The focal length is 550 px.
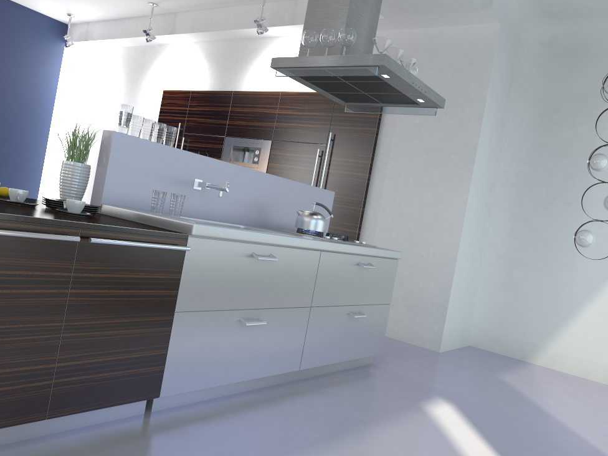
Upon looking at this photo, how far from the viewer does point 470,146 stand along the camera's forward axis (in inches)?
209

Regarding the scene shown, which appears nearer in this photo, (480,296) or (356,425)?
(356,425)

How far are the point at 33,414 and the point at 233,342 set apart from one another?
1.05m

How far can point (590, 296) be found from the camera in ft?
17.6

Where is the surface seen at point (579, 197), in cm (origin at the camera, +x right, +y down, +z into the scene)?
(275, -31, 549)

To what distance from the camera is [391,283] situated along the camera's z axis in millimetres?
4274

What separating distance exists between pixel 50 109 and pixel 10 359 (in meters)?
8.21

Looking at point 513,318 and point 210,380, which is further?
point 513,318

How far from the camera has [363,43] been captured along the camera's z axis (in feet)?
13.5

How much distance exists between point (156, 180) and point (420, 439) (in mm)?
2035

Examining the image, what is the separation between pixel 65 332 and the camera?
211 centimetres

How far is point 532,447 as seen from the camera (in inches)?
120

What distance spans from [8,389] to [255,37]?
592 cm

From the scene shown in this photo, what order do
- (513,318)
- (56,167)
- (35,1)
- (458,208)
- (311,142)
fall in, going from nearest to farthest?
1. (458,208)
2. (513,318)
3. (311,142)
4. (35,1)
5. (56,167)

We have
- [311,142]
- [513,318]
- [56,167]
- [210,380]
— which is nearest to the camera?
[210,380]

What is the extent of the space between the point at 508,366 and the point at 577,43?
3.35m

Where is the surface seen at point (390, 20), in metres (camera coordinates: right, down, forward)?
(0.89, -2.14, 5.67)

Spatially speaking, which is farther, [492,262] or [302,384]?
[492,262]

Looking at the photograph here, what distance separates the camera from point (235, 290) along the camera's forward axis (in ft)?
9.34

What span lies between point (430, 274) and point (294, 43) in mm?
3277

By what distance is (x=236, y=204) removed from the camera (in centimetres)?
378

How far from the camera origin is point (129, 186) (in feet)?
10.1

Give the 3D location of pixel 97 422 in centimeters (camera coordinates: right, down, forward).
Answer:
(-88, 83, 237)
